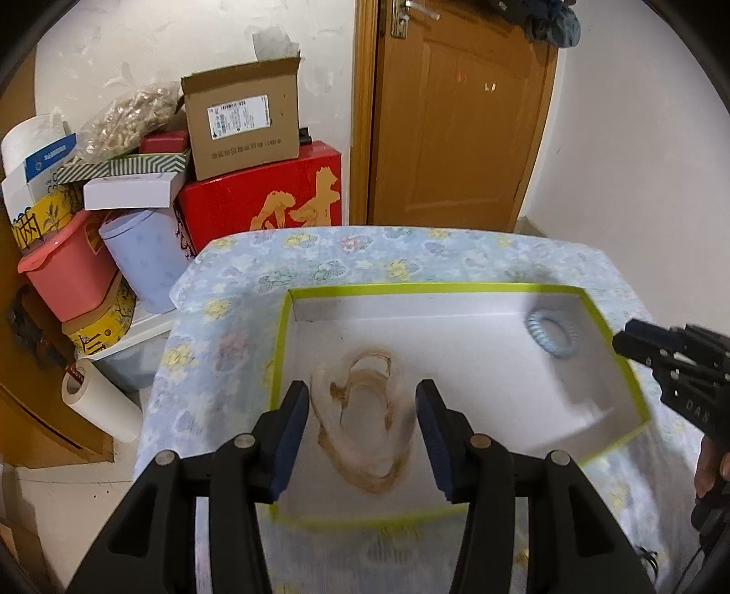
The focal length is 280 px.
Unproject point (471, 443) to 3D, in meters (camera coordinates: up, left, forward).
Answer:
(-0.038, -0.032, 0.072)

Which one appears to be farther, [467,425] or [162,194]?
[162,194]

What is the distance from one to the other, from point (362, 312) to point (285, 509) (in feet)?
0.49

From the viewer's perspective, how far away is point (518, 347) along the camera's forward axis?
205mm

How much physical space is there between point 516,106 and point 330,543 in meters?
1.31

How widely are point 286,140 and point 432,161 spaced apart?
0.53m

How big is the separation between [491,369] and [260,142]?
1.987ft

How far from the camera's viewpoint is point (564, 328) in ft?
0.72

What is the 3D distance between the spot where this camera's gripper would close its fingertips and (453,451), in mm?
66

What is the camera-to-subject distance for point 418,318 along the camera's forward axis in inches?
8.79

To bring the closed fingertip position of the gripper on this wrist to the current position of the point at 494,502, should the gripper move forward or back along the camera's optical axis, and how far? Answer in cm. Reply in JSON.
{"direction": "back", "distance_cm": 8.1}

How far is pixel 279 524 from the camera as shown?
0.390 feet

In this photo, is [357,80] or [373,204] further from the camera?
[373,204]

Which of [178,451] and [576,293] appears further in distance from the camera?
[576,293]

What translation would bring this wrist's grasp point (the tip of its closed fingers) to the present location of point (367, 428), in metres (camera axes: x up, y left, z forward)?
(-0.033, -0.004, 0.027)

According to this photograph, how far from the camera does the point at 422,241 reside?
0.30 m

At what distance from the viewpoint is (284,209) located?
63.7 cm

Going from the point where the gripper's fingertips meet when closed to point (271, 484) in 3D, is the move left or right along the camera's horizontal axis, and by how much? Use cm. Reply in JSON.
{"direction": "left", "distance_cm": 2.3}

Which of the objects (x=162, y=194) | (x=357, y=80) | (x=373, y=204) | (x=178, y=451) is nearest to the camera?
(x=178, y=451)

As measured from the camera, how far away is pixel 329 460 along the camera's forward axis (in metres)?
0.15

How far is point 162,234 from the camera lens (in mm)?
457

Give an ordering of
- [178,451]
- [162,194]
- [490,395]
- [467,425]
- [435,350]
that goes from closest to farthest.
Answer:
[467,425]
[178,451]
[490,395]
[435,350]
[162,194]

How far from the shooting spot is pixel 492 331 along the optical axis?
217 mm

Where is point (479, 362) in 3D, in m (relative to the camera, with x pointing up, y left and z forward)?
(-0.037, -0.088, 0.195)

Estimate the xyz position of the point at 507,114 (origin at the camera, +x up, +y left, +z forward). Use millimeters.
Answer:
(773, -569, 776)

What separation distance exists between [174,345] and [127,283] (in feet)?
1.85

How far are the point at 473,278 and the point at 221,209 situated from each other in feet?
1.83
